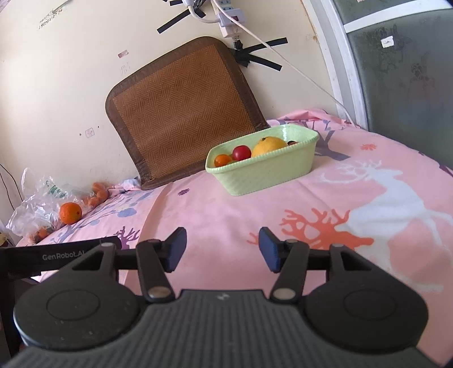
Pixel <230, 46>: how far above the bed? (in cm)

26.5

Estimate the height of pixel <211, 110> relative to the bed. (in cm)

11.2

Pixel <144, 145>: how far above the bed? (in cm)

9.0

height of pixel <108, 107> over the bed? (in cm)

24.1

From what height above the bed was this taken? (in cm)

14.0

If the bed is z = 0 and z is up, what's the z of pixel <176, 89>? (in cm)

20.1

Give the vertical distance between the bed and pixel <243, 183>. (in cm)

2.1

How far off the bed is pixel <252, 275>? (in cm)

0.0

